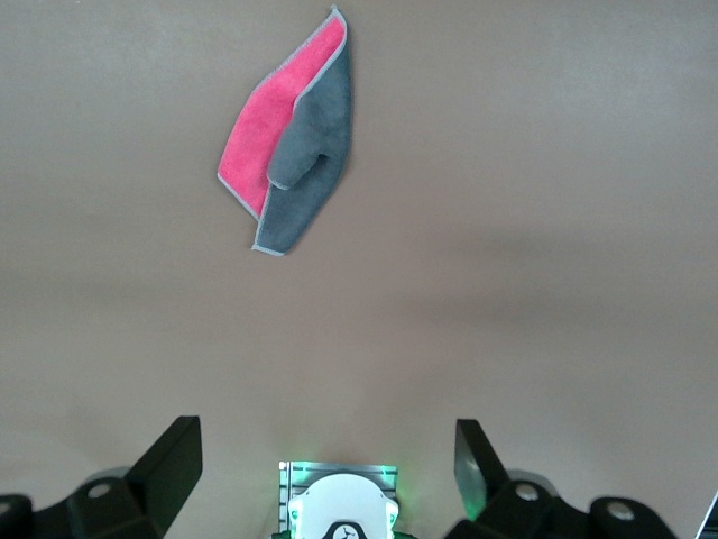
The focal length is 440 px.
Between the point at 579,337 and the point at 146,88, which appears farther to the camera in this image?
the point at 579,337

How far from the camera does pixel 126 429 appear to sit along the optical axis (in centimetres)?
68.6

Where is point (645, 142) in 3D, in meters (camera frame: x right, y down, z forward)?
(0.369, -0.168, 0.559)

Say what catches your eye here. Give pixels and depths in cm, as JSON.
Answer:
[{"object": "towel", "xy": [319, 126], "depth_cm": 52.5}]

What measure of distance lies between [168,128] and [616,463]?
33.92 inches

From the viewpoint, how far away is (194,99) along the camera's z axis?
1.746 ft

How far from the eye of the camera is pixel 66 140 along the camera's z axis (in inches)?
21.39

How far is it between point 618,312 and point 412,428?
0.360 meters

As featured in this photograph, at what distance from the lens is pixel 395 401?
2.226 feet

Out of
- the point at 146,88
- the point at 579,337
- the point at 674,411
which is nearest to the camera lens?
the point at 146,88

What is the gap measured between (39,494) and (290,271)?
59.1cm

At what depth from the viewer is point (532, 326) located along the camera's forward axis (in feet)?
2.105

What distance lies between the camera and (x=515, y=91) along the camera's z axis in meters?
0.536

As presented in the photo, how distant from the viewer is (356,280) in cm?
61.2

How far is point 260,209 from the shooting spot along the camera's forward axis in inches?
22.51

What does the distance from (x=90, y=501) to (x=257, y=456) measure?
0.665 m

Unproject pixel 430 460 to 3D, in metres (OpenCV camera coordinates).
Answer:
(0.114, 0.315, 0.719)

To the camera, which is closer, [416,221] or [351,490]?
[416,221]
